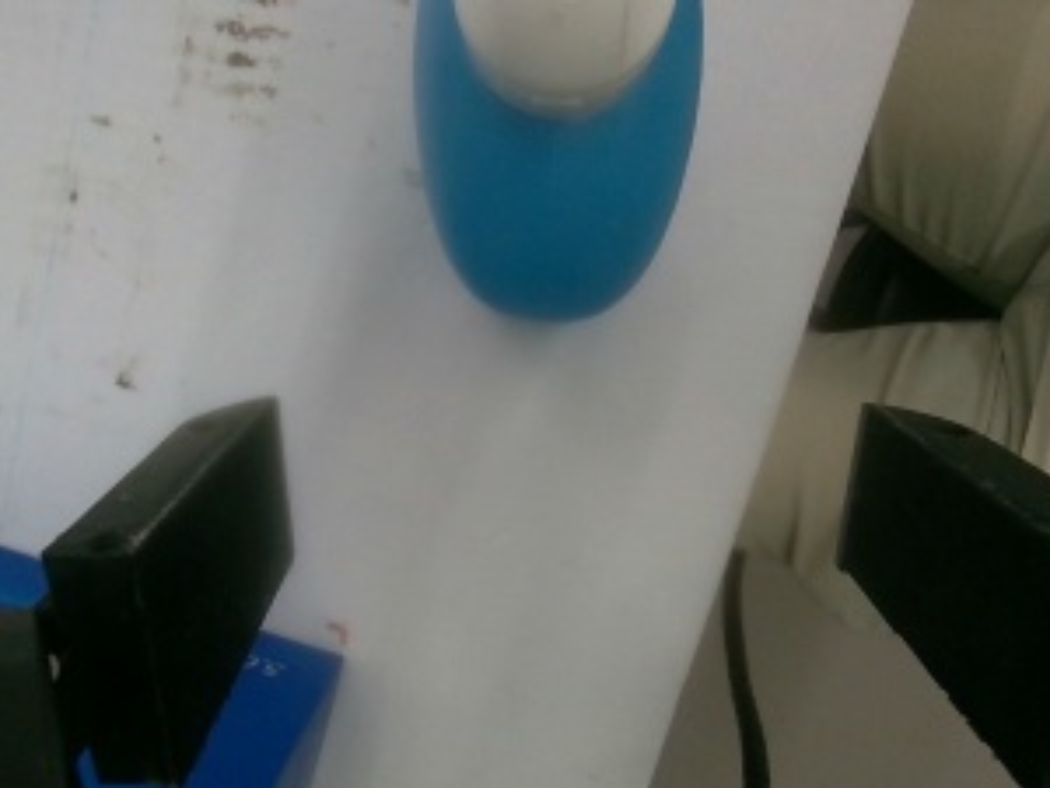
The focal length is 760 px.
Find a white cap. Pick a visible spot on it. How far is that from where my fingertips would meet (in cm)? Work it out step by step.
Where the fingertips would meet: pixel (555, 471), depth: about 11.4 cm
White cap: pixel (558, 50), depth: about 10.8 cm
Forward = object depth - fingertip depth = 10.8 - 11.4 = -0.6 cm
Right of the fingertips: about 0.0 cm
Down from the fingertips: about -6.0 cm
Distance = sqrt(forward^2 + right^2 + down^2) = sqrt((-0.6)^2 + 0.0^2 + (-6.0)^2) = 6.0 cm
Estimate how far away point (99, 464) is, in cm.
31.5
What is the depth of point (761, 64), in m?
0.28
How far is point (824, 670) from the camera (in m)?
0.98
